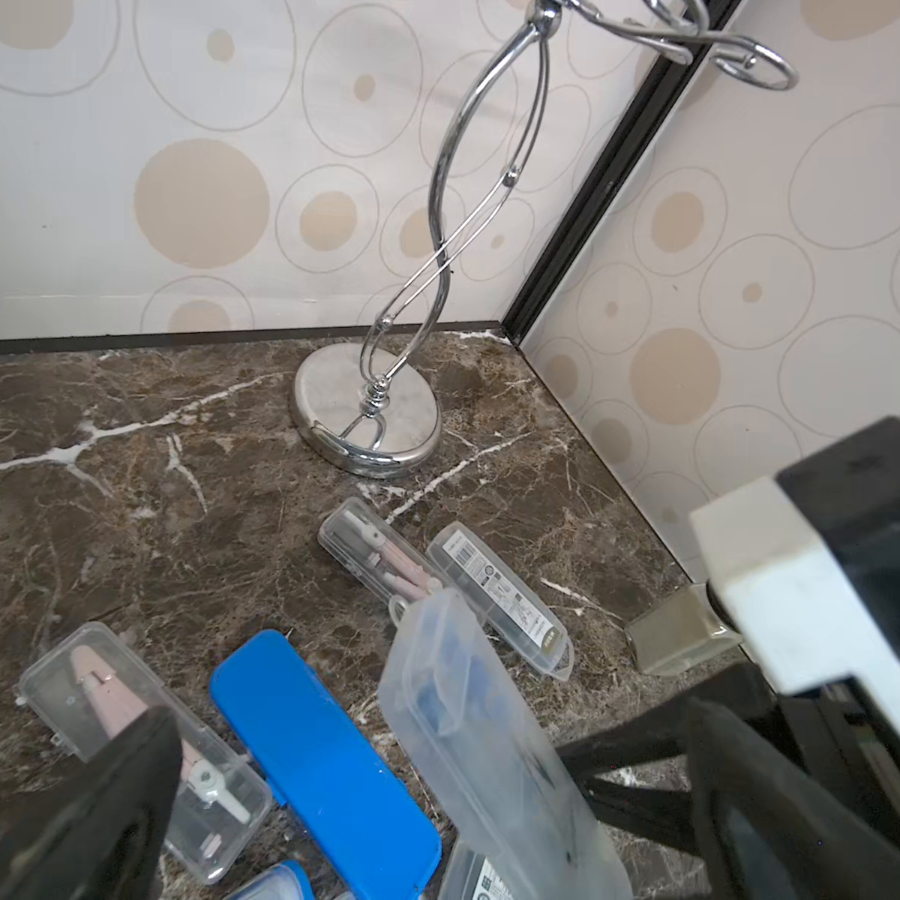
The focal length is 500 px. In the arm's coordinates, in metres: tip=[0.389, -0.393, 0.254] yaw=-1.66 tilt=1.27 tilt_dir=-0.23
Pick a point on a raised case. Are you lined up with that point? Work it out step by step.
Raised case: pixel (494, 748)
Spot straight below the gripper: (235, 880)
Error right in the picture ≈ 0.032 m
Error up in the picture ≈ 0.008 m
Picture right, in the arm's axes = (cos(yaw), sin(yaw)) = (cos(-1.66), sin(-1.66)) = (-0.089, -0.996)
Picture up, in the arm's axes = (-sin(yaw), cos(yaw)) = (0.996, -0.089)
Move = error right * picture right + error up * picture up = 0.032 * (-0.089, -0.996) + 0.008 * (0.996, -0.089) = (0.005, -0.033) m
Target = tip + move = (0.389, -0.393) + (0.005, -0.033) = (0.394, -0.426) m
Distance to move = sqrt(0.005^2 + (-0.033)^2) = 0.033 m
Lined up (within 0.02 m)? 0.033 >= 0.02, so no
